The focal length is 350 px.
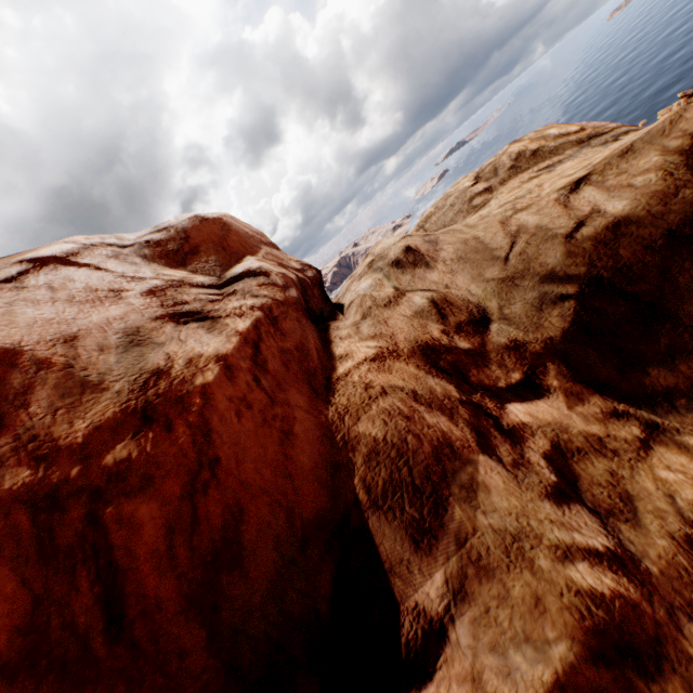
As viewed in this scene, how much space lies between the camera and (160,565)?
254 centimetres

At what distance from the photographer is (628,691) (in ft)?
7.30

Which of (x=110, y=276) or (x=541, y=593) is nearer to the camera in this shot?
(x=541, y=593)

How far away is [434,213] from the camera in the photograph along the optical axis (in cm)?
1119

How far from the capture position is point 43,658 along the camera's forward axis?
2189 millimetres

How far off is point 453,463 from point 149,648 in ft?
9.54

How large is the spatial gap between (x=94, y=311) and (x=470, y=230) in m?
7.20

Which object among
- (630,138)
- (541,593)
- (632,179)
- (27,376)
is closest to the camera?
(541,593)

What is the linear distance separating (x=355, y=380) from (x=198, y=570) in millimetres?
2586

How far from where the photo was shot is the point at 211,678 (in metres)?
2.77

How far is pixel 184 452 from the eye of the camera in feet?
9.33

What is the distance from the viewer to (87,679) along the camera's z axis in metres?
2.28

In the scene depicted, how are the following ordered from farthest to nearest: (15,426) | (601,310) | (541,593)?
(601,310)
(15,426)
(541,593)

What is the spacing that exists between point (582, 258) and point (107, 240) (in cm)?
780

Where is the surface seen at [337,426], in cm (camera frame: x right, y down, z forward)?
(-11, 93, 404)

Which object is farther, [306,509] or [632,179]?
[632,179]

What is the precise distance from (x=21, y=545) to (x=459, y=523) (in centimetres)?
324

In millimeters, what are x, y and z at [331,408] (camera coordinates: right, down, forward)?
(-180, 766, 4262)

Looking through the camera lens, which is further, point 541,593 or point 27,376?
point 27,376

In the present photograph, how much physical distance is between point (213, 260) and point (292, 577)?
5.16m

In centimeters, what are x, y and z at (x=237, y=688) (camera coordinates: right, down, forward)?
(-88, 277, 281)

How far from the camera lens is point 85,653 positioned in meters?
2.32

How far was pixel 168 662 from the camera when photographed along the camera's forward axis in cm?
261
